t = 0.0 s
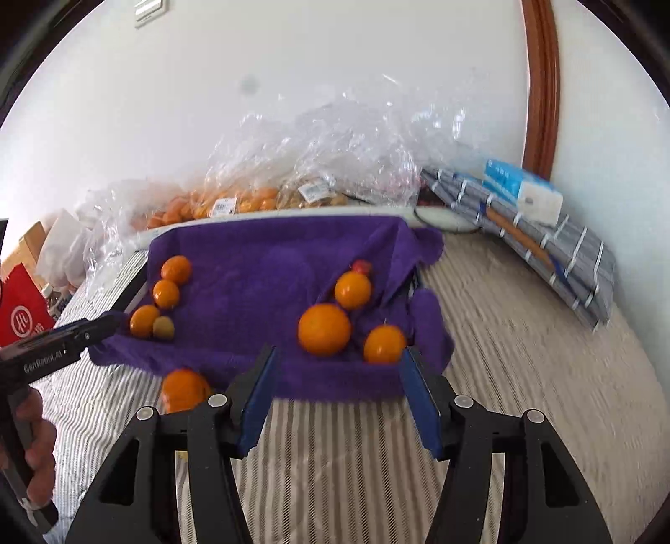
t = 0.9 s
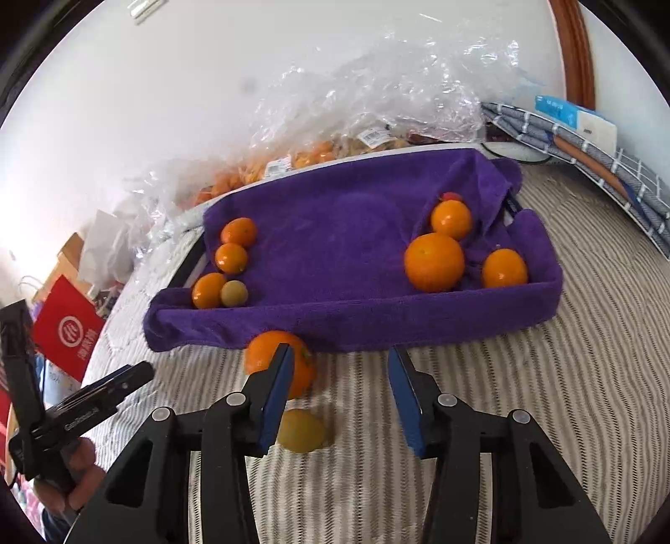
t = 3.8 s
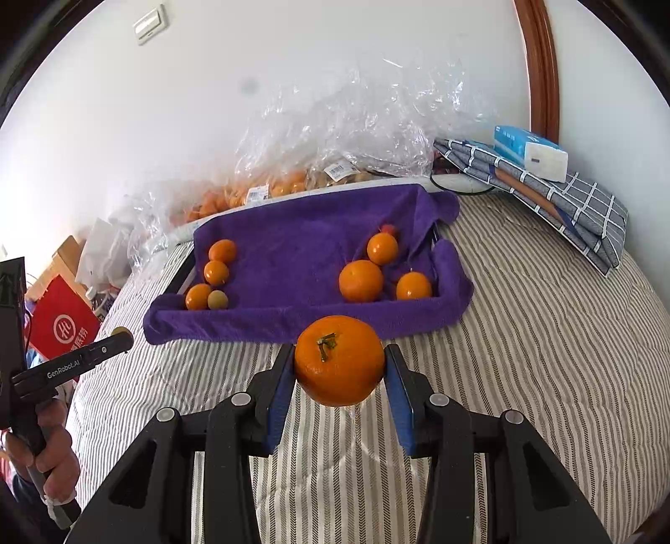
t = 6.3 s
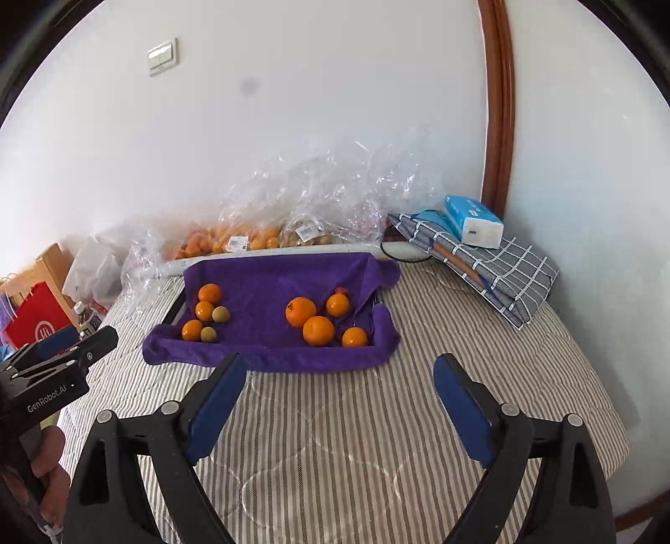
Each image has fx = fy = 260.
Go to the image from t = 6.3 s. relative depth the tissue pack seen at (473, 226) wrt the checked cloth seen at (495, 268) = 5.7 centimeters.
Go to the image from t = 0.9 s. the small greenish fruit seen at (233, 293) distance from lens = 20.4 centimeters.
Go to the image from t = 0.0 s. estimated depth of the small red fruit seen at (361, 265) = 25.2 centimeters.
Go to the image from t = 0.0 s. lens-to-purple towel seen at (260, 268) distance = 28.6 centimeters.
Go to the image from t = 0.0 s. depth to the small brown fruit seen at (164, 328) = 20.5 centimeters.
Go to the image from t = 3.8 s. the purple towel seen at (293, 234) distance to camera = 34.6 centimeters.
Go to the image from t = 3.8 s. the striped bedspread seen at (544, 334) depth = 17.2 centimeters.
